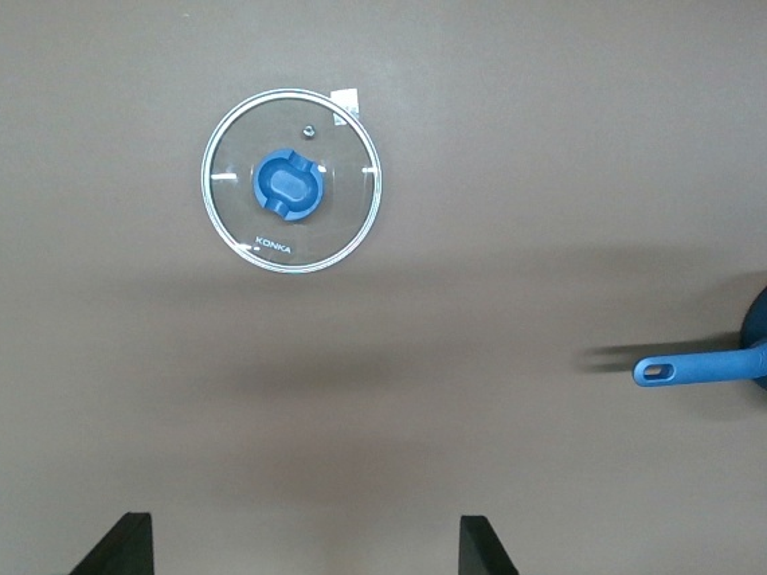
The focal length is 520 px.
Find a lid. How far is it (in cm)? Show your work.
Pixel: (290, 161)
Edges: (291, 89), (291, 272)
Apparent size = 272 - 89 = 183 px
Physical size ~ 16.8 cm
Depth = focal length * physical size / apparent size = 520 * 16.8 / 183 = 47.7 cm
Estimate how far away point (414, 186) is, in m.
0.503
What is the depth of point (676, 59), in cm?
48.1
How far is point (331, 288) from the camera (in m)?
0.528
